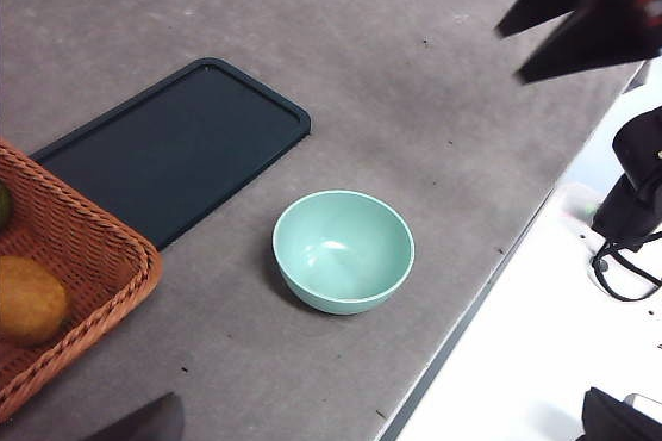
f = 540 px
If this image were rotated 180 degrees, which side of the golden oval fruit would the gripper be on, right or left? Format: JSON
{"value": "left"}

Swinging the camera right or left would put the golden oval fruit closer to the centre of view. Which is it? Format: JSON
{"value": "left"}

